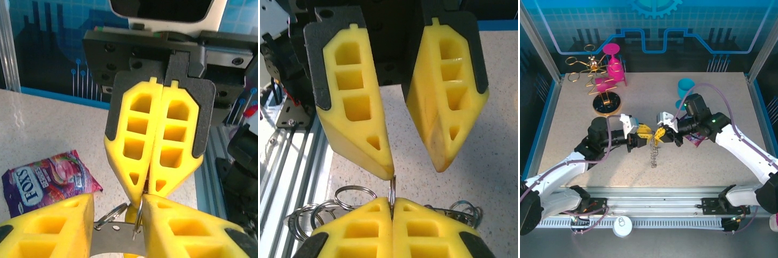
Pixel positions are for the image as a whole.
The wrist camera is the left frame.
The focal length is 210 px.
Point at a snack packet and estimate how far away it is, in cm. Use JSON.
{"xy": [50, 177], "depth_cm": 39.6}
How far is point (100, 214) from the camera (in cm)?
37.3
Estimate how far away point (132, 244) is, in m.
0.11
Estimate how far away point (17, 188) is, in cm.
38.1
